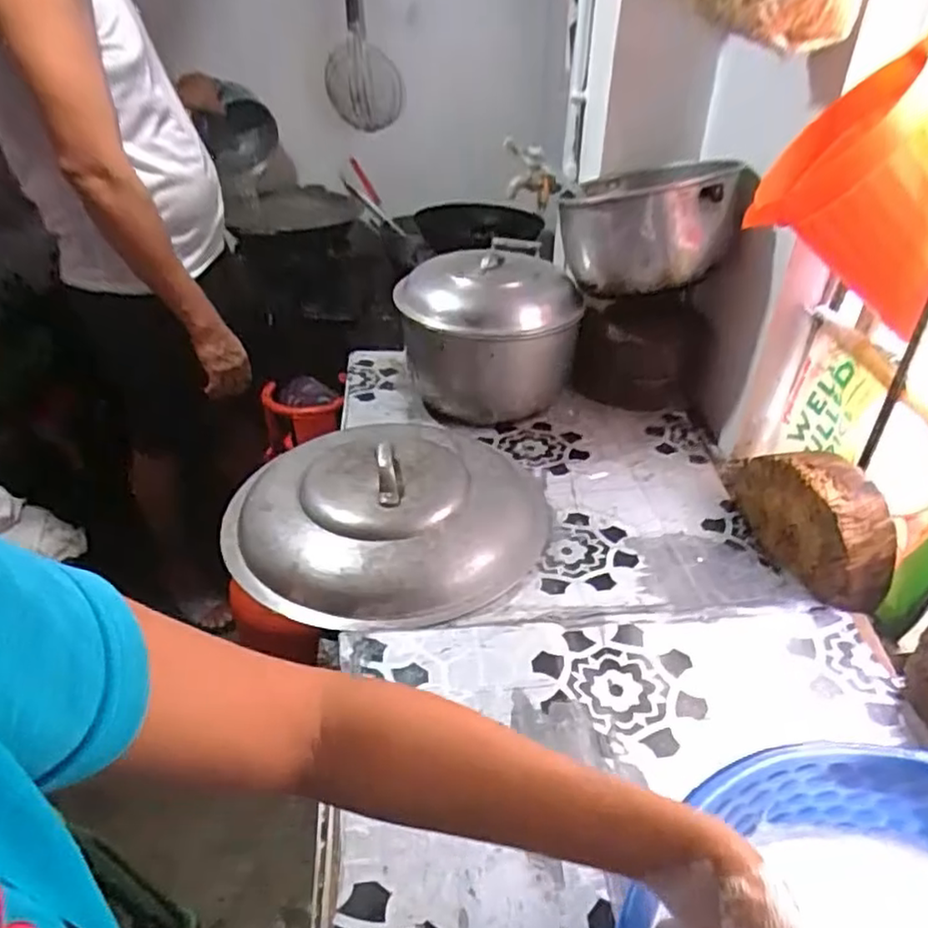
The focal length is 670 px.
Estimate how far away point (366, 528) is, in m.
0.756
